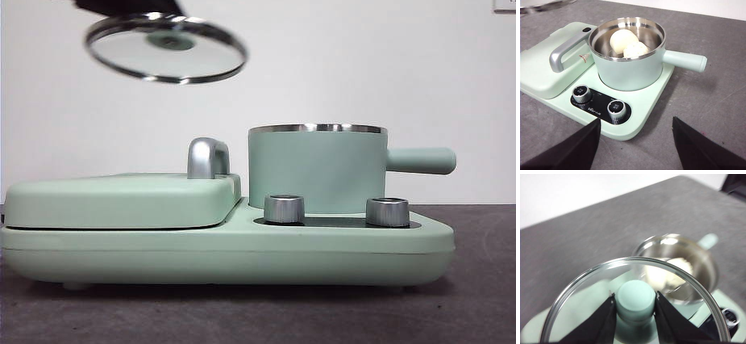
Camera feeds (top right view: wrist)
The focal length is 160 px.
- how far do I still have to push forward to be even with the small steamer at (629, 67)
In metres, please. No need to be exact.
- I'd say 0.17 m.
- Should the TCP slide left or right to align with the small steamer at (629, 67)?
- Left, no doubt.
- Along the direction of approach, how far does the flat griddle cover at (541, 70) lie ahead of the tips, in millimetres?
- Around 227 mm forward.
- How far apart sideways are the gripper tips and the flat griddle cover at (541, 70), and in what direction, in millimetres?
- Probably 203 mm to the left.
